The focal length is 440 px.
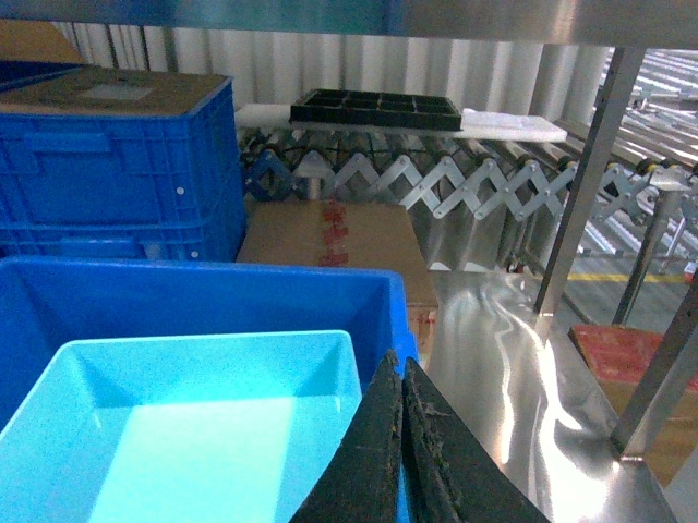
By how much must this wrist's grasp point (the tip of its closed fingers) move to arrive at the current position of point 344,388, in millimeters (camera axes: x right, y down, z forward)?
(-23, 117, 419)

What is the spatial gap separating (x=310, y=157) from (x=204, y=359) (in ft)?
2.35

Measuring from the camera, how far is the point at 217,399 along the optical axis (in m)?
0.54

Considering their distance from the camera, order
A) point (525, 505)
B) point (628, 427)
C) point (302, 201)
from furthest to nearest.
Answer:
point (302, 201), point (628, 427), point (525, 505)

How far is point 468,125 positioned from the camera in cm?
127.2

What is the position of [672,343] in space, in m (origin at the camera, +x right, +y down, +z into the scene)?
(0.445, 0.103, 0.610)

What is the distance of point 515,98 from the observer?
5.465 feet

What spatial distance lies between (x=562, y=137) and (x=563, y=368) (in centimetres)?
71.9

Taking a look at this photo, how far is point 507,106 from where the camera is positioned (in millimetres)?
1690

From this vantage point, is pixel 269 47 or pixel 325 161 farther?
pixel 269 47

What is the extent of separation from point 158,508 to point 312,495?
18.28 inches

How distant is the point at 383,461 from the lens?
0.224ft

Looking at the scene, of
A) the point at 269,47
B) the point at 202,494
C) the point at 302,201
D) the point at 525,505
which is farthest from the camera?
the point at 269,47

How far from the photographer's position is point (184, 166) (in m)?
0.62

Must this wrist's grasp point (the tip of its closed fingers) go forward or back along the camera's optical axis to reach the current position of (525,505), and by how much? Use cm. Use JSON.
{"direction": "back", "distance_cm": 4.0}

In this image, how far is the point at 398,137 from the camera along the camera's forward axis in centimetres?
123.5

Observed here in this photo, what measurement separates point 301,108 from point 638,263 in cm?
103.2

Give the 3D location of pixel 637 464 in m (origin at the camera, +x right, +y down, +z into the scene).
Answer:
(0.462, 0.319, 0.713)

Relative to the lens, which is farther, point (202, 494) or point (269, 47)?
point (269, 47)

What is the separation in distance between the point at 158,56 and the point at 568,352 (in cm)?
164.8

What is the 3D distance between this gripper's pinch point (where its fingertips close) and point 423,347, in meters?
0.74

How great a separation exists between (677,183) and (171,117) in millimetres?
1185

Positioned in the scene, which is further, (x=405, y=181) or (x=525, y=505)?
(x=405, y=181)

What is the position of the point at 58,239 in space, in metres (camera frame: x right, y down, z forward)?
(-0.447, -0.048, 0.654)

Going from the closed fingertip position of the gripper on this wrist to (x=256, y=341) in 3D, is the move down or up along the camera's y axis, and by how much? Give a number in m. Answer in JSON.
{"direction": "down", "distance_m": 0.058}

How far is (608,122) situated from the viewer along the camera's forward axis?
2.668ft

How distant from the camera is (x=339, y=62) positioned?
1660mm
